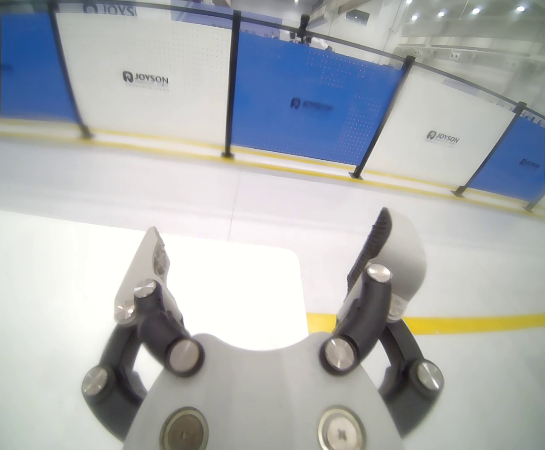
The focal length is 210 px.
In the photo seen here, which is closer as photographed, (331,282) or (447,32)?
(331,282)

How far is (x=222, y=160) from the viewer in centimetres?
196.5

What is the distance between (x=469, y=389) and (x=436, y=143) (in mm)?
2147

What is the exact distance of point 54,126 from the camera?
1.843 metres

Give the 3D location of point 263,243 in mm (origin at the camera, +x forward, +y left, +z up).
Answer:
(1326, 49, -182)

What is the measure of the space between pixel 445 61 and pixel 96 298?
9.012 ft

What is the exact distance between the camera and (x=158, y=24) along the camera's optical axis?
4.653 ft

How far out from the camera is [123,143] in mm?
1890

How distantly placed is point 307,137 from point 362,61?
0.746m

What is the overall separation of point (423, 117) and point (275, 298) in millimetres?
2368

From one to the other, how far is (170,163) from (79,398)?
181.7cm

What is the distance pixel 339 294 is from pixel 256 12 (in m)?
2.071

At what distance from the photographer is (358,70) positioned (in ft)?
5.467

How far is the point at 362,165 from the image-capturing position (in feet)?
7.252

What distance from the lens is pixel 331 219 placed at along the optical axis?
1613 mm

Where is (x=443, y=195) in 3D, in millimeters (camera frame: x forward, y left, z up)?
(2202, -1927, 214)

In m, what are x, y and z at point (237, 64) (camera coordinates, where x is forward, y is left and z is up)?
(1.628, 0.270, 1.225)

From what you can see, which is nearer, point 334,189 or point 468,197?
point 334,189

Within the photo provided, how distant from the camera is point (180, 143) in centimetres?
204.1

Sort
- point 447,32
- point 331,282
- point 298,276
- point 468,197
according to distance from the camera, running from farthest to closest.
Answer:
point 468,197 > point 447,32 > point 331,282 > point 298,276

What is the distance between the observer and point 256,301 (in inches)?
15.32

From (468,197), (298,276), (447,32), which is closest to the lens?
(298,276)

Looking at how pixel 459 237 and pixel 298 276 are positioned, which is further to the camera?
pixel 459 237
